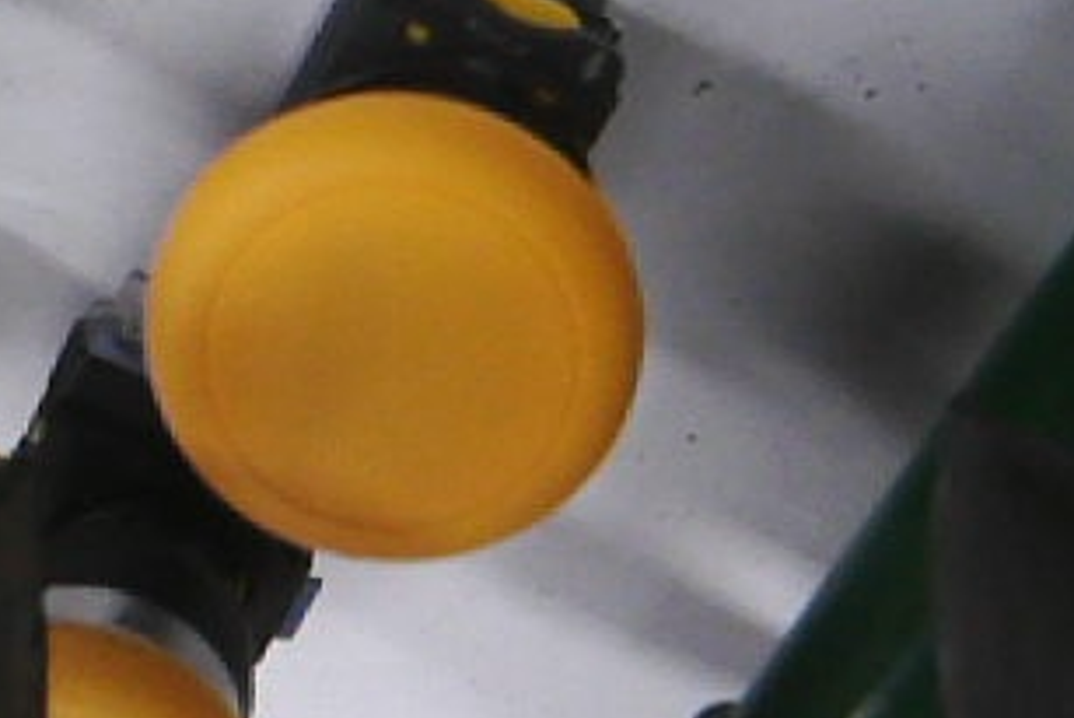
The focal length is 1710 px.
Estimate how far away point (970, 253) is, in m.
0.209
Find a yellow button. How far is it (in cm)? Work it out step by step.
Position in the image: (393, 295)
Edge pixels: (148, 323), (641, 323)
Span in the image = 641 - 148 = 493 px
Real span: about 3.8 cm
Depth = focal length * real span / span in the image = 1710 * 3.8 / 493 = 13.2 cm
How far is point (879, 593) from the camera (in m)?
0.153
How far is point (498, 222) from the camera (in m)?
0.127
